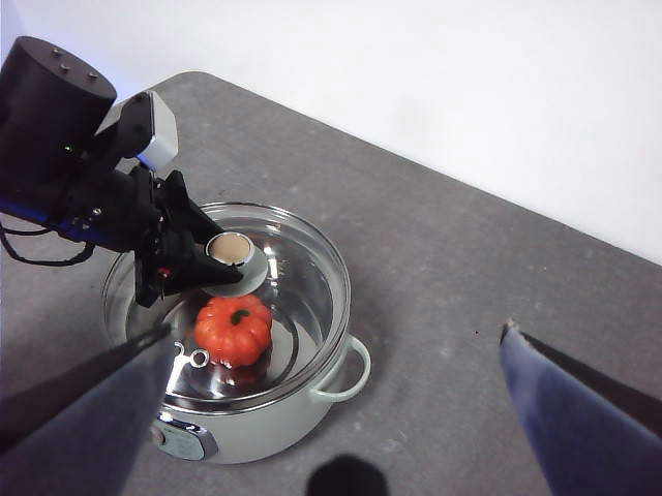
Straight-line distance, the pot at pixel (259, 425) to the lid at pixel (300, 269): 18.5 centimeters.
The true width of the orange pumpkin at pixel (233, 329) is 8.0 centimeters.
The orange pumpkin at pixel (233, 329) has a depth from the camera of 47.2 centimeters.
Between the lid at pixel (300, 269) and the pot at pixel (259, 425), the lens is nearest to the pot.
